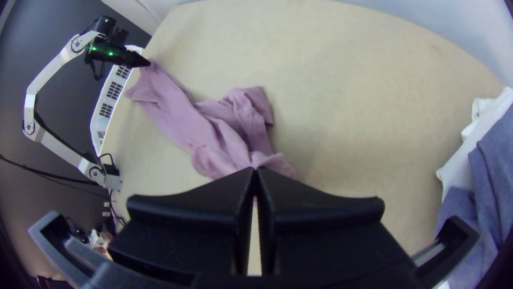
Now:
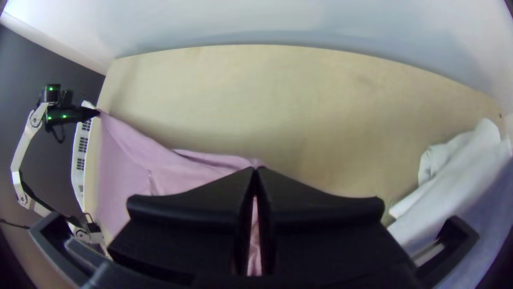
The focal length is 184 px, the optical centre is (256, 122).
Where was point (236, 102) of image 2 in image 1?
[349, 40]
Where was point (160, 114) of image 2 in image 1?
[258, 42]
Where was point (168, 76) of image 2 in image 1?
[268, 14]
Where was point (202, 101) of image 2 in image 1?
[314, 35]
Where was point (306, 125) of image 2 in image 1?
[405, 65]
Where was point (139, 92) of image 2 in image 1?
[225, 25]
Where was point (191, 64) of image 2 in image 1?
[297, 8]
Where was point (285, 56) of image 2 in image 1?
[384, 20]
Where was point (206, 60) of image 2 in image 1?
[314, 8]
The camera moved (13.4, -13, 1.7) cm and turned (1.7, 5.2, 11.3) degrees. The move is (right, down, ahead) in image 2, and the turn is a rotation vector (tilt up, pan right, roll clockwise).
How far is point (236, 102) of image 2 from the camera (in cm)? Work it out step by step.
Same point in image 1: (349, 40)
Lens distortion: too large to triangulate
Depth by eye ≈ 26.3 cm
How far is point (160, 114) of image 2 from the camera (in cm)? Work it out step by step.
Same point in image 1: (258, 42)
Lens distortion: too large to triangulate
Depth by eye ≈ 33.0 cm
